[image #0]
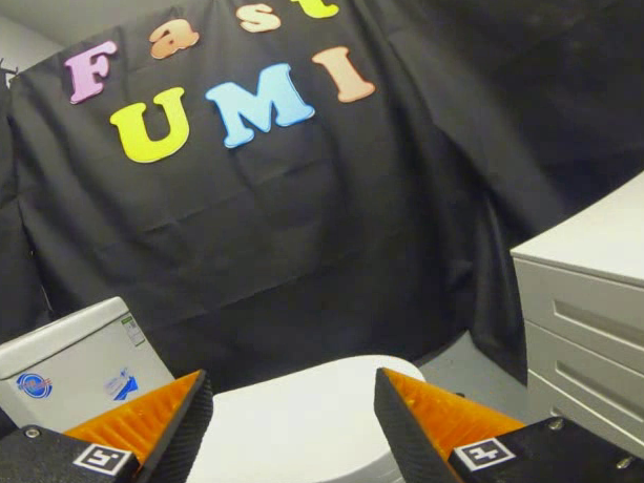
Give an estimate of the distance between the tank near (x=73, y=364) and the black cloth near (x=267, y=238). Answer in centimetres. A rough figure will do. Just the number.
90
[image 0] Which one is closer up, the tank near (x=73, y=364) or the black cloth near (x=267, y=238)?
tank
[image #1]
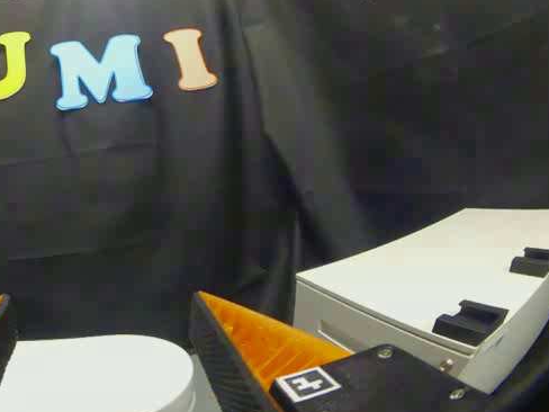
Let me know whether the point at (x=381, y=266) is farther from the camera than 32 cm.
Yes
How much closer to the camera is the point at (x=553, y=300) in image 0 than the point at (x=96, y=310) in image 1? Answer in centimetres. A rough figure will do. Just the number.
87
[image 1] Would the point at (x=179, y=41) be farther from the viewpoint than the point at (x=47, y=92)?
Yes
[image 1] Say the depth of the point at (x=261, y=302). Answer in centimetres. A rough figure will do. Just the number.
147
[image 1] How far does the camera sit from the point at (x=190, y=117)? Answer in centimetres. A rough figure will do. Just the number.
133
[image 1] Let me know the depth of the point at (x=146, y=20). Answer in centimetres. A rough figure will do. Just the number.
124
